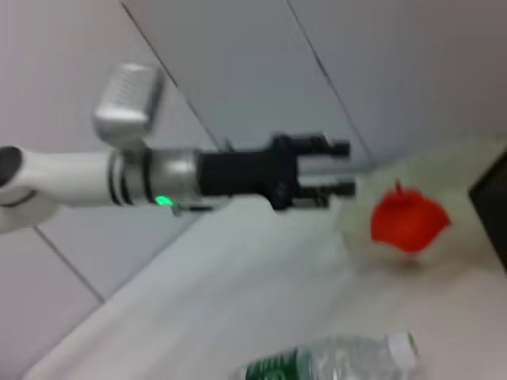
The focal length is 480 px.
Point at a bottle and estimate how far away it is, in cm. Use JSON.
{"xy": [333, 360], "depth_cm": 43.9}
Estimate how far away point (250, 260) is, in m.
0.766
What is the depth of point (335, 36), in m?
0.682
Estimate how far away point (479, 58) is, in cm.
56.5
